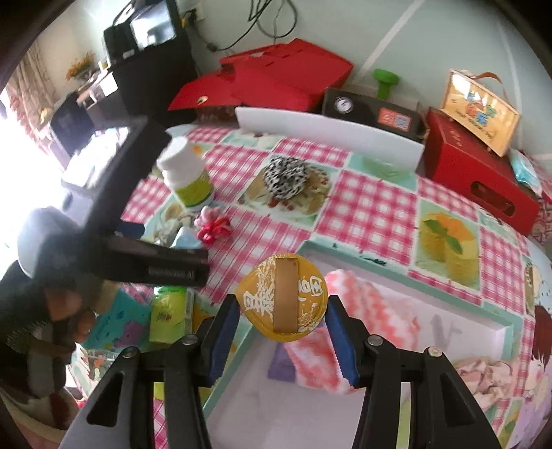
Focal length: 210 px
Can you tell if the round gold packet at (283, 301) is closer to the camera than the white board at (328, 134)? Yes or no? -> yes
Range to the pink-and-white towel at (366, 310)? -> 147 millimetres
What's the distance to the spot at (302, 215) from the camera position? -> 262 millimetres
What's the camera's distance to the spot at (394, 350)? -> 66 millimetres
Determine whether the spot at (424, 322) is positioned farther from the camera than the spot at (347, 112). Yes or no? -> no
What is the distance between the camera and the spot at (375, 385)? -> 51 millimetres
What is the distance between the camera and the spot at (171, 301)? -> 192 millimetres
